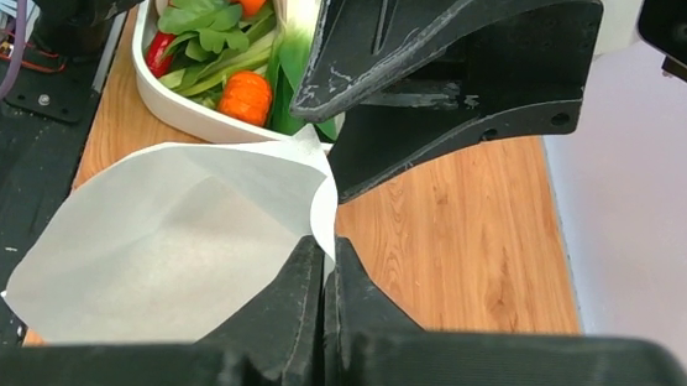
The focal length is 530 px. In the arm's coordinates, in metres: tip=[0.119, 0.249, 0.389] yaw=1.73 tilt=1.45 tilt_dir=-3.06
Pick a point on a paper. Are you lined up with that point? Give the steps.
Paper: at (166, 241)
Going straight down, the gripper lands at: (302, 254)
Error right in the picture: about -0.028 m
Error up in the picture: about 0.017 m
Picture right, in the arm's axes = (cos(yaw), sin(yaw)) = (cos(1.73), sin(1.73)) = (-0.159, 0.987)
Picture up, in the arm's axes = (-sin(yaw), cos(yaw)) = (-0.987, -0.159)
Move = error right * picture right + error up * picture up = -0.028 * (-0.159, 0.987) + 0.017 * (-0.987, -0.159) = (-0.012, -0.030) m
New position = tip + move = (0.119, 0.249) + (-0.012, -0.030) = (0.107, 0.219) m
Distance to move = sqrt((-0.012)^2 + (-0.030)^2) = 0.032 m
Lined up (within 0.02 m)? 0.032 >= 0.02, so no
